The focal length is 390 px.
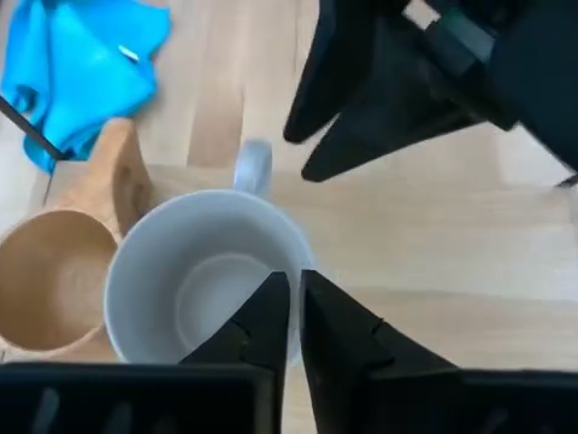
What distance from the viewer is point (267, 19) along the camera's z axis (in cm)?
42.1

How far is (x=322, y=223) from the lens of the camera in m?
0.297

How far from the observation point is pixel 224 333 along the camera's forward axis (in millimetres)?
67

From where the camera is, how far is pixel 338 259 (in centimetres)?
28.8

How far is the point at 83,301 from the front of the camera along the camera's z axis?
0.250 m

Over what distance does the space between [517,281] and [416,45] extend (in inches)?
8.81

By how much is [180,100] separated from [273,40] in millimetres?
120

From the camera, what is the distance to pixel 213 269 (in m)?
0.277

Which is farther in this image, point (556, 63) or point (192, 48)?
point (192, 48)

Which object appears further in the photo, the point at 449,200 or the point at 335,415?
the point at 449,200

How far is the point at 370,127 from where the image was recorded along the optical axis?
0.159 meters

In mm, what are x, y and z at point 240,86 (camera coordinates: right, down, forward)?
(-50, -131, 389)

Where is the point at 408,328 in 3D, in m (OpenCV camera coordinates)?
(0.082, 0.077, 0.274)

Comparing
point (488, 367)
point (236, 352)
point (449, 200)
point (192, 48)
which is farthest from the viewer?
point (192, 48)

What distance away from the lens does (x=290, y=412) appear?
0.250 metres

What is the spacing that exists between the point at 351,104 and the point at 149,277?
145 mm

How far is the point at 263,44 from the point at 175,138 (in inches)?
5.55
